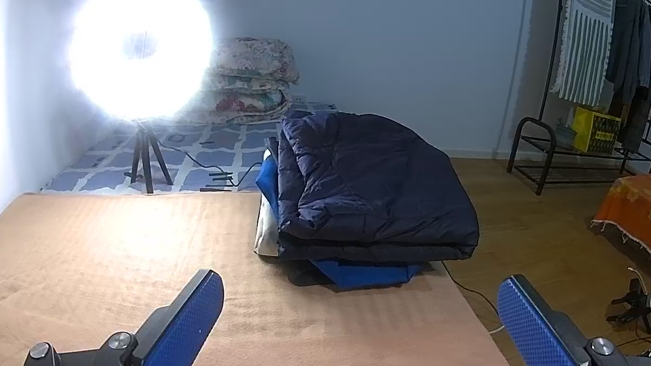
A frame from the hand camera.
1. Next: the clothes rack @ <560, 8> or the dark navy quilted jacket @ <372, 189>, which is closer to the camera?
The dark navy quilted jacket
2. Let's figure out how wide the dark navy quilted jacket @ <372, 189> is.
27.5 cm
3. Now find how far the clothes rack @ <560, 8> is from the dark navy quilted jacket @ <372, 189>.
180.2 cm
